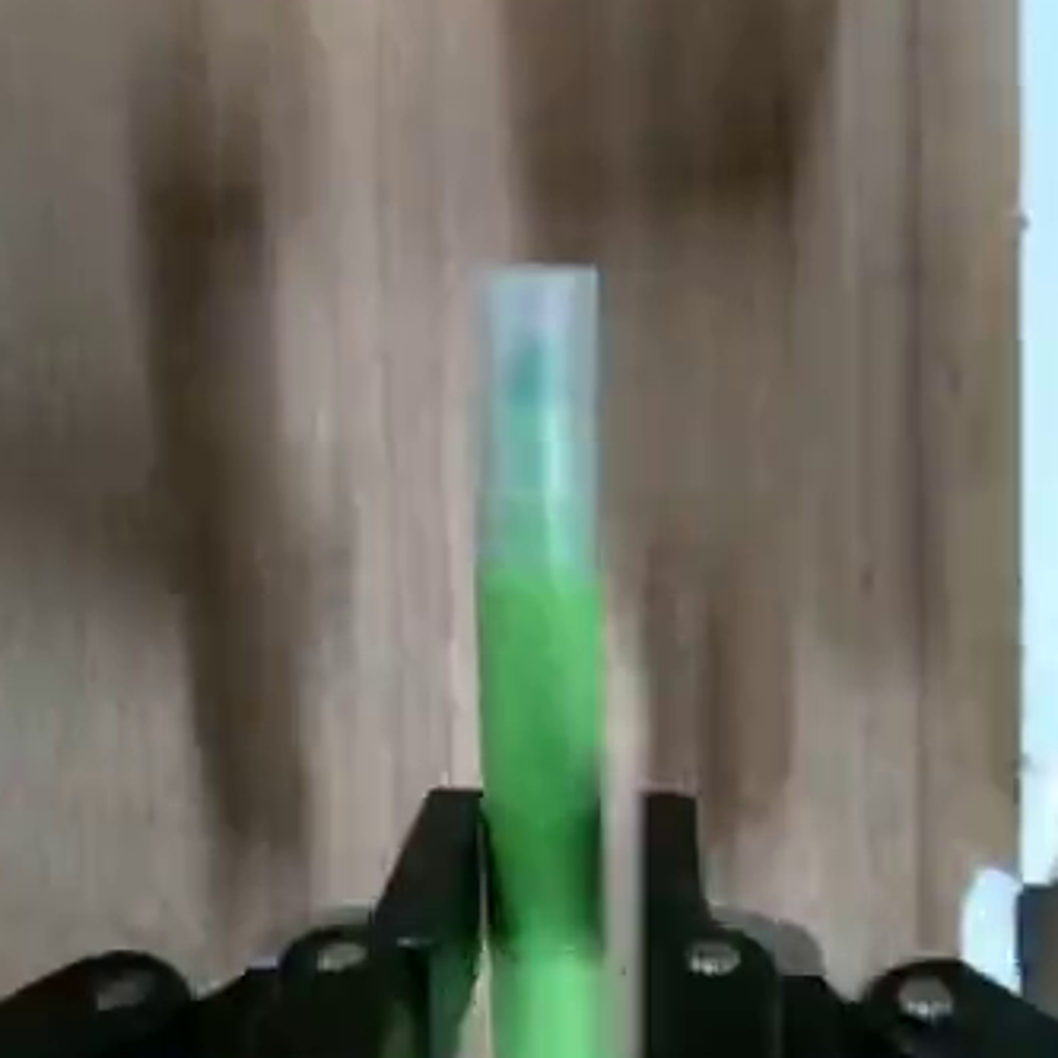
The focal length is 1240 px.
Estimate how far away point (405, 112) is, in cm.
19.2
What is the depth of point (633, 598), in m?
0.21
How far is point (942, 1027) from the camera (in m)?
0.10
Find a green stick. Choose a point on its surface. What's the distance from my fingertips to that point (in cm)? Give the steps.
Where the fingertips would meet: at (566, 859), depth ≈ 15.6 cm
Green stick: at (538, 637), depth ≈ 13.9 cm
Ahead = object depth - fingertip depth = 13.9 - 15.6 = -1.7 cm
Right of the fingertips ≈ -0.2 cm
Down from the fingertips ≈ -3.1 cm
Straight-line distance = √(ahead² + right² + down²) = √((-1.7)² + (-0.2)² + (-3.1)²) = 3.5 cm
